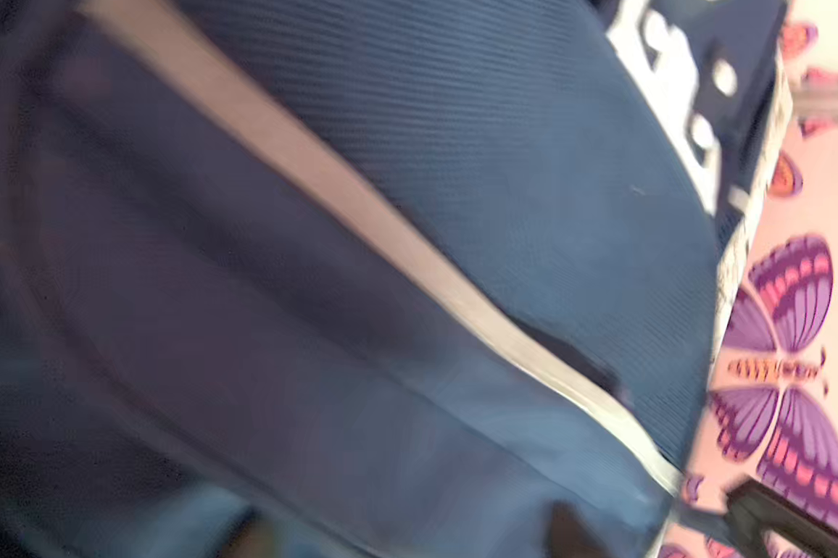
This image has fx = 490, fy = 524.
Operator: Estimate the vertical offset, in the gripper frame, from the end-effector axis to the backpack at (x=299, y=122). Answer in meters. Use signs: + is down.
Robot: -0.066
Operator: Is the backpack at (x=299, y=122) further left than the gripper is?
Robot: yes
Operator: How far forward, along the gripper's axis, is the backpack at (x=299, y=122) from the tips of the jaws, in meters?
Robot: 0.032
